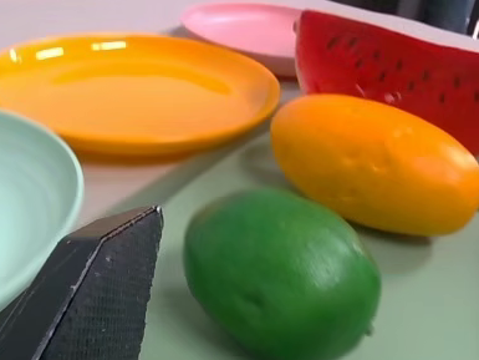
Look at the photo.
- Could you estimate how far the green lime is from the camera? Give it in inches.
= 5.9
- gripper aperture needed for the green lime? Give it in inches.
= 2.7
